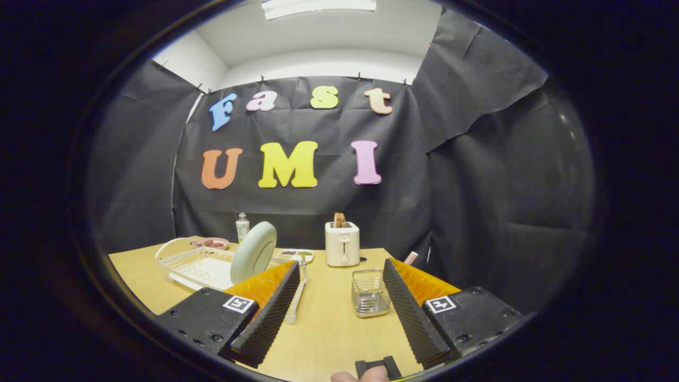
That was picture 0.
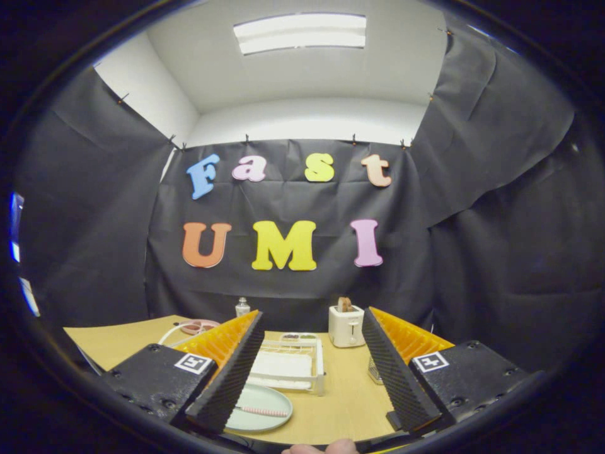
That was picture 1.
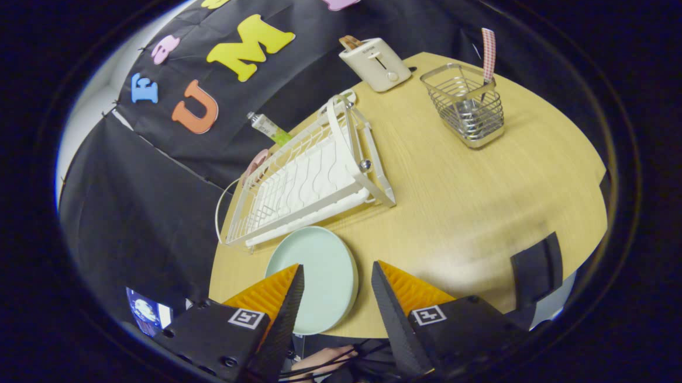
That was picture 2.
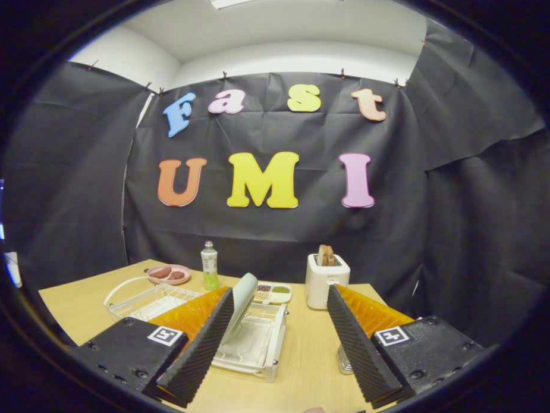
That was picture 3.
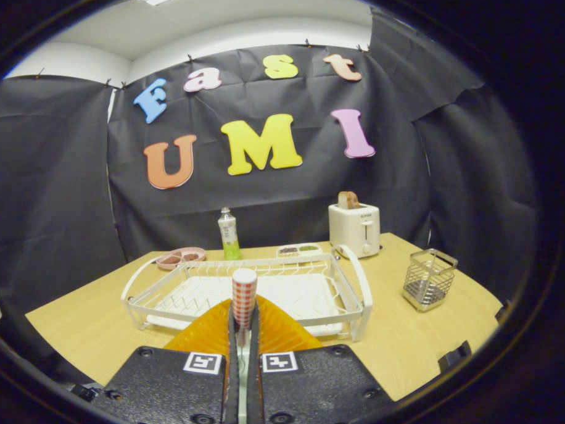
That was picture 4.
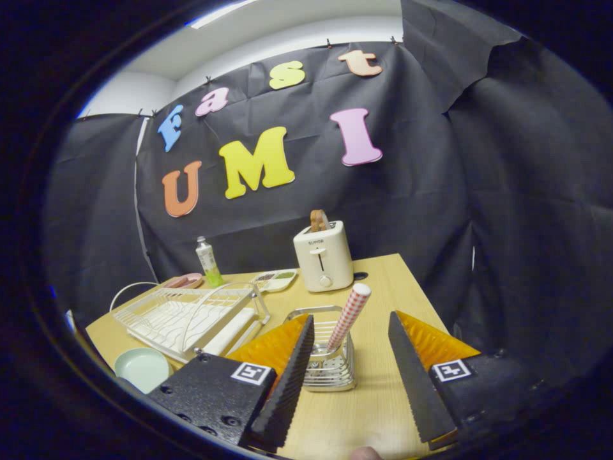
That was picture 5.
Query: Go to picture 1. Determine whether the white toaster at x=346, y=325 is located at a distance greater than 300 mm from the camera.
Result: Yes.
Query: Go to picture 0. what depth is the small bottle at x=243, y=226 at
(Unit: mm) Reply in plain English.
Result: I'd say 351 mm.
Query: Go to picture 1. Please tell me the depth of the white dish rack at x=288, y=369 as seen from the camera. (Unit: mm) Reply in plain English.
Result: The depth is 402 mm.
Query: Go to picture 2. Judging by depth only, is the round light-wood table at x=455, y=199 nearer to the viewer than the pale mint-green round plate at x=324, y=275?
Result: Yes.
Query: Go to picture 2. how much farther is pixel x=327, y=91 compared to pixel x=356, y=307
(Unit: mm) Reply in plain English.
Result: Roughly 501 mm.
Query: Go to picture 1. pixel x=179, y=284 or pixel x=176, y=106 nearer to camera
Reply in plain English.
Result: Pretty sure it's pixel x=179, y=284.
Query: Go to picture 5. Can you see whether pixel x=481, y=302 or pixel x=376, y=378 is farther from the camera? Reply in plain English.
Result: Pixel x=481, y=302 is more distant.
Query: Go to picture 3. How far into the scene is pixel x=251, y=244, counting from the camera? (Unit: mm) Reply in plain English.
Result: Approximately 630 mm.
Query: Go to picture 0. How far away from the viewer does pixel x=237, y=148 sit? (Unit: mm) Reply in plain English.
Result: Roughly 606 mm from the viewpoint.
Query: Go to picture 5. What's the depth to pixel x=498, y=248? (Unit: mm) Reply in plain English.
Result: I'd say 473 mm.
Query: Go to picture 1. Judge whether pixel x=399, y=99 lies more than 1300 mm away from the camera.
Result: Yes.
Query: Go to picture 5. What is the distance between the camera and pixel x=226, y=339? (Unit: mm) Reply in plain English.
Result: Its depth is about 298 mm.
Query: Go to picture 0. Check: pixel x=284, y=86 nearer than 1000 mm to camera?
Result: Yes.
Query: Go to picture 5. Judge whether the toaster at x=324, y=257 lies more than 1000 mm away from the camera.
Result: No.
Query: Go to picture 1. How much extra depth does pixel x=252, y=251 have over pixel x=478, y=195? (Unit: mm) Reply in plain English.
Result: Approximately 444 mm.
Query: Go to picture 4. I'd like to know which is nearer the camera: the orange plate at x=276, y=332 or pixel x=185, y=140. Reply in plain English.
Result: It's the orange plate at x=276, y=332.
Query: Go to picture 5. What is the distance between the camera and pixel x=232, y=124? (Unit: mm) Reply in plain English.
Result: The depth is 846 mm.
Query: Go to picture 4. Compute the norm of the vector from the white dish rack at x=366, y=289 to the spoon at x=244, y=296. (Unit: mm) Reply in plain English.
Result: 199 mm
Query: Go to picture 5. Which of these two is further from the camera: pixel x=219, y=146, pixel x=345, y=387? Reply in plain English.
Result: Pixel x=219, y=146 is deeper.
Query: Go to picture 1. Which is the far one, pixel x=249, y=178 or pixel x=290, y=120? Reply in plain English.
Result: Pixel x=290, y=120, it's more distant.
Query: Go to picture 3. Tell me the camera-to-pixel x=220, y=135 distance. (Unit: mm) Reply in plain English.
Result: Its depth is about 657 mm.
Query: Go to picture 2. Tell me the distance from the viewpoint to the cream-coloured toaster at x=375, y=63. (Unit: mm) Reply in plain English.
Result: Roughly 334 mm from the viewpoint.
